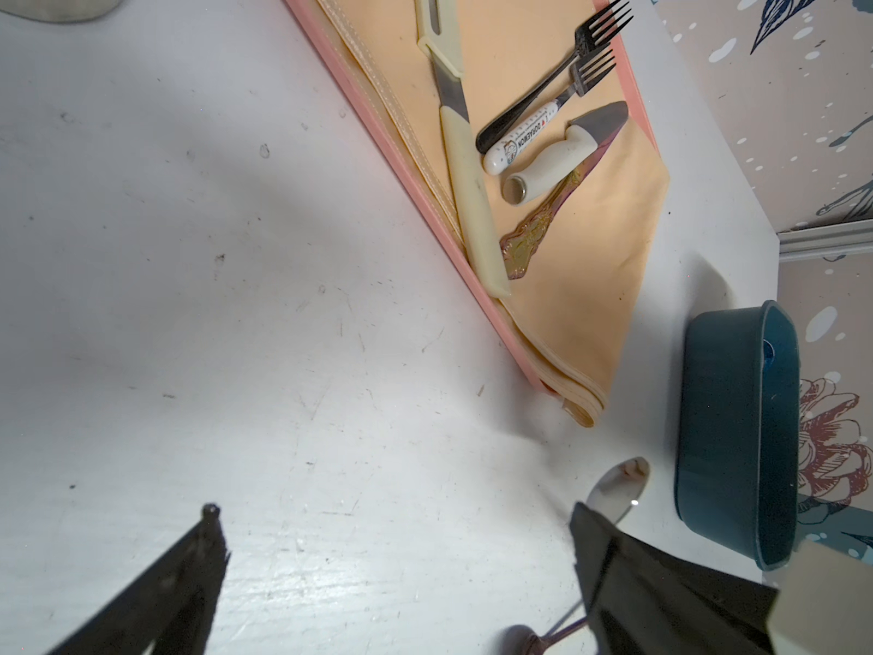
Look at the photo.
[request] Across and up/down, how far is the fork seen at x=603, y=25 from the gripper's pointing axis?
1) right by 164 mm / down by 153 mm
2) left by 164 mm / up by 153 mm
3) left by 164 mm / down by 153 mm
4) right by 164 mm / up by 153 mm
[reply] 4
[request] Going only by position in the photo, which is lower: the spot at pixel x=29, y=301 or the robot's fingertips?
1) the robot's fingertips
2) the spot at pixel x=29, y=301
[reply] 1
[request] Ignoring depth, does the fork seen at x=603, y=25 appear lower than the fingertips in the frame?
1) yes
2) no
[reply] 2
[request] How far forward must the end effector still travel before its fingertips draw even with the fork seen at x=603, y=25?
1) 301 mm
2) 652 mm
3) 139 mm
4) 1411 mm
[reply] 1
